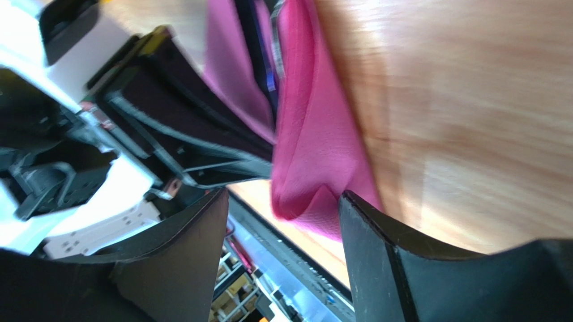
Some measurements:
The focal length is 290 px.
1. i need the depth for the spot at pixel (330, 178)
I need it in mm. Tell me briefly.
The spot at pixel (330, 178) has a depth from the camera of 154 mm.
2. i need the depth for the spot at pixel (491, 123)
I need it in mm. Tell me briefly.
The spot at pixel (491, 123) has a depth from the camera of 91 mm.
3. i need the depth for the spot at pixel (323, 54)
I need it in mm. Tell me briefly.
The spot at pixel (323, 54) has a depth from the camera of 126 mm.
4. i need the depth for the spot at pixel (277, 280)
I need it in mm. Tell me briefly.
The spot at pixel (277, 280) has a depth from the camera of 781 mm.
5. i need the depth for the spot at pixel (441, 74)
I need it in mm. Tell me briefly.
The spot at pixel (441, 74) has a depth from the camera of 93 mm.
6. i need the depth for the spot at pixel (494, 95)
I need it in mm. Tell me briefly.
The spot at pixel (494, 95) has a depth from the camera of 85 mm.
